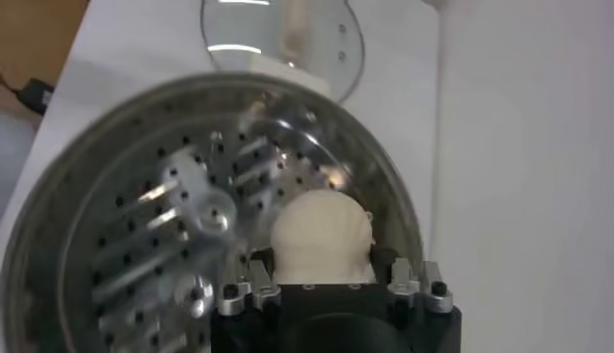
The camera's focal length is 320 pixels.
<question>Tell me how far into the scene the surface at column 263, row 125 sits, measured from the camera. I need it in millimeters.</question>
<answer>322 mm.</answer>
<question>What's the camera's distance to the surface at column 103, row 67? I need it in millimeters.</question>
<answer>427 mm.</answer>
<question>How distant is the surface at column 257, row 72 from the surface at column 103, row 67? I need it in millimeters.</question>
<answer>277 mm.</answer>
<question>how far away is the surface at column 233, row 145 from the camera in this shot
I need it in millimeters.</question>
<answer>312 mm.</answer>
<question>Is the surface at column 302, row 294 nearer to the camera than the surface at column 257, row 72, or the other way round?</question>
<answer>The surface at column 302, row 294.</answer>
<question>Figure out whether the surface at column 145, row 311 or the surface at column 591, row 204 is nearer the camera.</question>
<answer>The surface at column 145, row 311.</answer>
